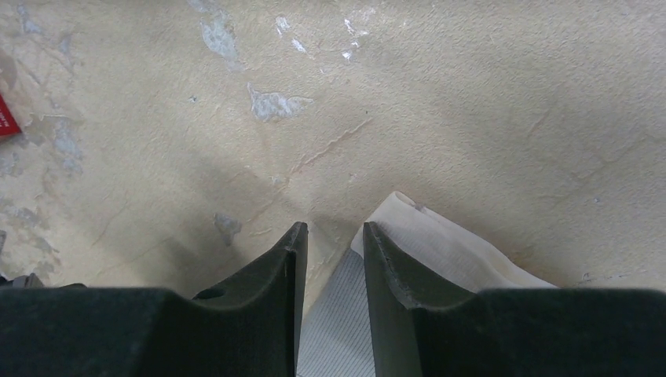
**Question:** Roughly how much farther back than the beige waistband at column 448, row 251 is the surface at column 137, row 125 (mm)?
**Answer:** about 29 millimetres

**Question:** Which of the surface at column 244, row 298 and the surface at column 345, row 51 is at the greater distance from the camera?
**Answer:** the surface at column 345, row 51

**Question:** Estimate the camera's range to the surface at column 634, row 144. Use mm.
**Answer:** about 115 millimetres

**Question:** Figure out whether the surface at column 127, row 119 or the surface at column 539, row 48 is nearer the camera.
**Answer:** the surface at column 539, row 48

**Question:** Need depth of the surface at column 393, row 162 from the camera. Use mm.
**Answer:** about 141 millimetres

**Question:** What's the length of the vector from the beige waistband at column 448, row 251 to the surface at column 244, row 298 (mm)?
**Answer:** about 102 millimetres

